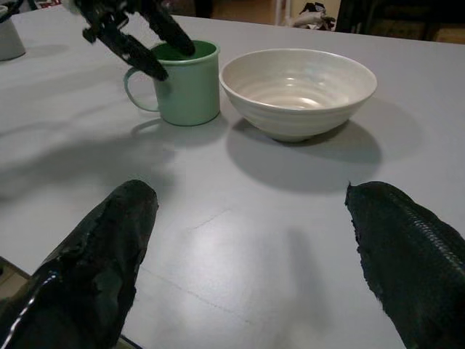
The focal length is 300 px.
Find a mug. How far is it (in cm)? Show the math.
Location: (187, 96)
Edges: (171, 47), (171, 123)
Apparent size = 123 − 47 = 76 px
True size ≈ 9.0 cm
Distance = focal length × true size / apparent size = 300 × 9.0 / 76 = 35.5 cm
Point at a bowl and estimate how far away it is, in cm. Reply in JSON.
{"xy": [296, 94], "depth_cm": 36.3}
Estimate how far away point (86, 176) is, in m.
0.295
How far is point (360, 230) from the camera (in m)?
0.091
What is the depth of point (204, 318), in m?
0.187
